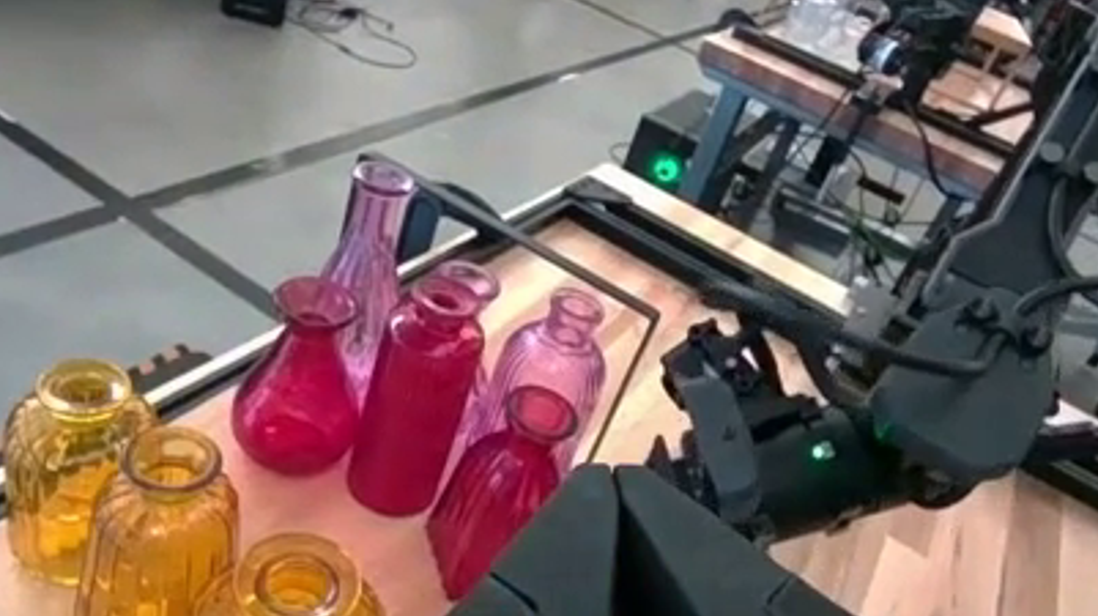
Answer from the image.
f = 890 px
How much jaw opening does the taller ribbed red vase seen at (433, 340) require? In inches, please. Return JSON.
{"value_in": 2.0}

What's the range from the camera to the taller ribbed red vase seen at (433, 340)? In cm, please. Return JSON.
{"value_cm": 42.9}

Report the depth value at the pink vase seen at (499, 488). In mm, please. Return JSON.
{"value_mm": 442}

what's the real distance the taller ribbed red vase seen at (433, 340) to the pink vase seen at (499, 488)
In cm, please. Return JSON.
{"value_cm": 8.1}

